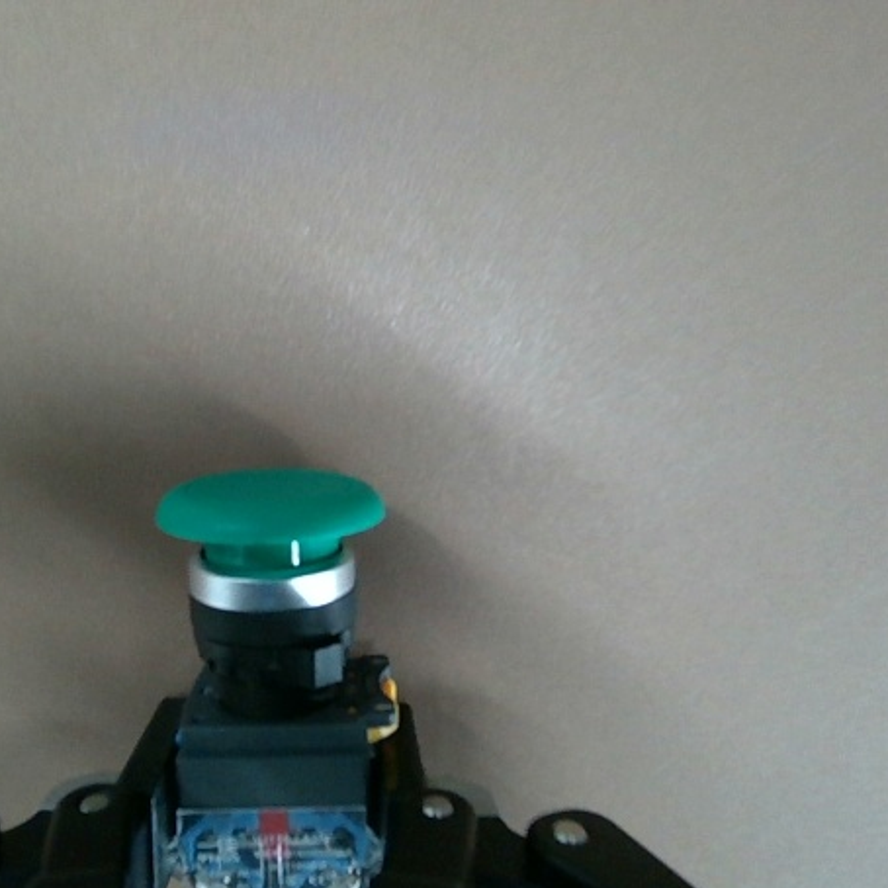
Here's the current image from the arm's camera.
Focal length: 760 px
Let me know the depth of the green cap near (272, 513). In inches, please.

4.8 in

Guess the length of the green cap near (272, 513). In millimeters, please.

38 mm

